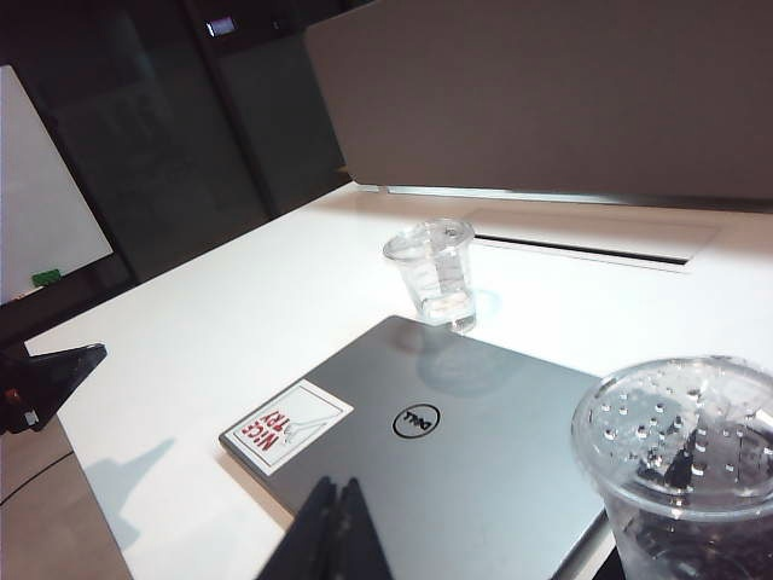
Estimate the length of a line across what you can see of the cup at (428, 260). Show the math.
Physical size ≈ 10.7 cm
Opposite edges: (428, 221), (430, 323)
Apparent size = √((430 - 428)² + (323 - 221)²) = 102 px
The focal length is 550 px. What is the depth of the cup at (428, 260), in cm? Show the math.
Depth = focal length × physical size / apparent size = 550 × 10.7 / 102 = 57.7 cm
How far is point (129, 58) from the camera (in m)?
3.002
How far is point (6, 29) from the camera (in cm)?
266.7
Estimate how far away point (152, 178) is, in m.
3.206
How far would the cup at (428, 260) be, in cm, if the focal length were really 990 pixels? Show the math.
Depth = focal length × physical size / apparent size = 990 × 10.7 / 102 = 103.9 cm
